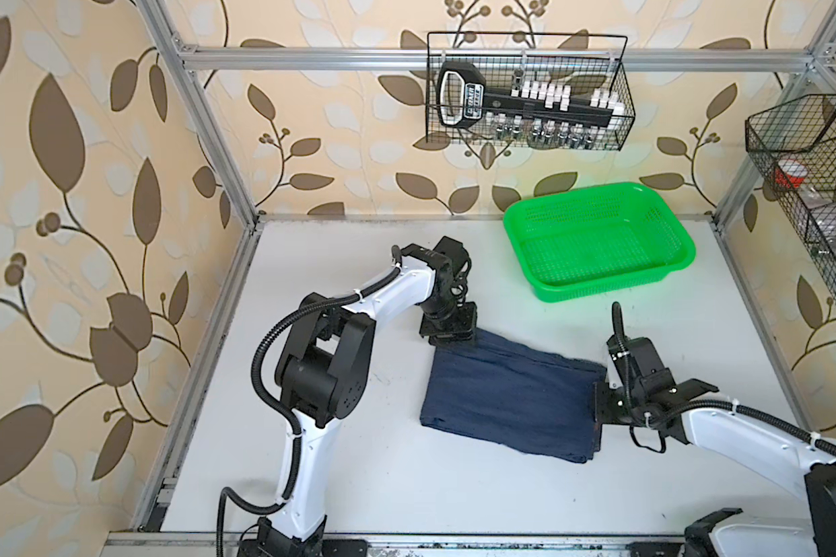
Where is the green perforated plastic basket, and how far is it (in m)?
(573, 243), 1.174 m
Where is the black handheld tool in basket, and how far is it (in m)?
(463, 99), 0.867 m
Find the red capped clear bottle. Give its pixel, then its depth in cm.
(791, 173), 82.3 cm
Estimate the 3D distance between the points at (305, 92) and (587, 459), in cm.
86.8
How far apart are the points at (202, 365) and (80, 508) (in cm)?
34.3
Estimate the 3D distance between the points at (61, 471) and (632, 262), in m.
1.11
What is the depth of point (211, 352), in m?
1.04
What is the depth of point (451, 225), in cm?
122.5
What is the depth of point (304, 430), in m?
0.59
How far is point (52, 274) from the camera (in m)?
0.67
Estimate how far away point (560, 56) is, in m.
0.92
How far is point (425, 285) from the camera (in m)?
0.72
